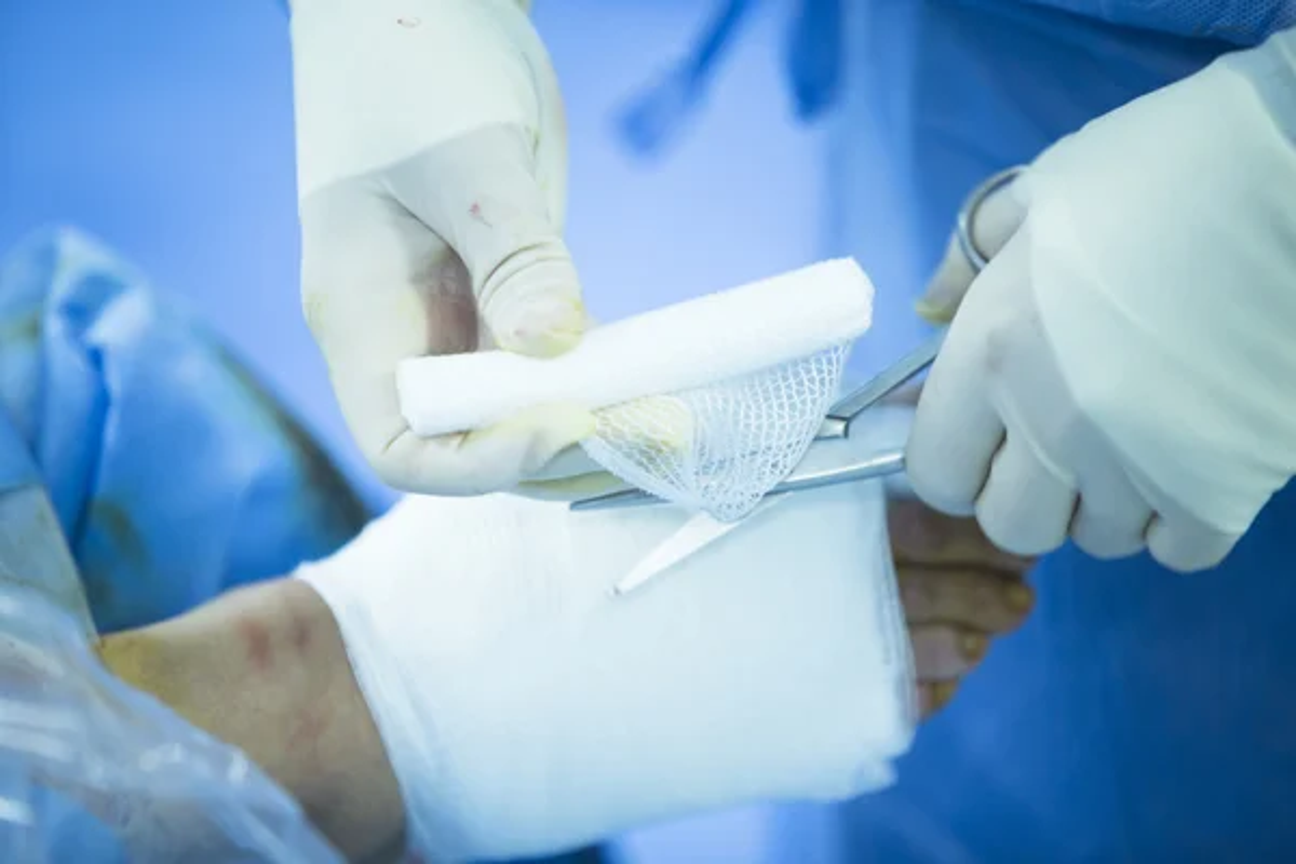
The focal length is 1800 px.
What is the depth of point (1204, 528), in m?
0.378
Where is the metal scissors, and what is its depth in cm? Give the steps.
Position in the image: (856, 398)
Endpoints: (579, 510), (1020, 169)
Span in the image = sqrt((1020 - 579)^2 + (510 - 169)^2) = 557 px
True span: about 12.2 cm
Depth = focal length * true span / span in the image = 1800 * 12.2 / 557 = 39.4 cm
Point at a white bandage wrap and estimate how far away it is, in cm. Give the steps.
Position in the image: (625, 670)
Endpoints: (357, 675), (906, 653)
Span in the image = sqrt((906 - 357)^2 + (675 - 653)^2) = 549 px
True span: about 13.1 cm
Depth = focal length * true span / span in the image = 1800 * 13.1 / 549 = 43.0 cm
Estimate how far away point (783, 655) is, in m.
0.432
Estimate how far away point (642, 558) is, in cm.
42.1
